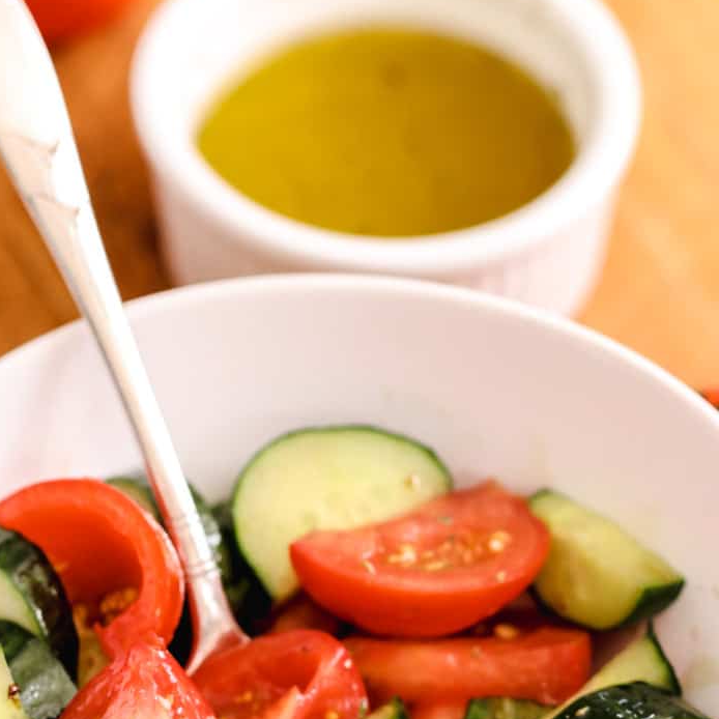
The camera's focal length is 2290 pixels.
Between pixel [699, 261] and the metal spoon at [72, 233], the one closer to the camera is the metal spoon at [72, 233].
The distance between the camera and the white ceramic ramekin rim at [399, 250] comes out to forty-three centimetres.
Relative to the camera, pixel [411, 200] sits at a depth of forty-seven centimetres.
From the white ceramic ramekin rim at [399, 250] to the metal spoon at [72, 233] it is seven centimetres.
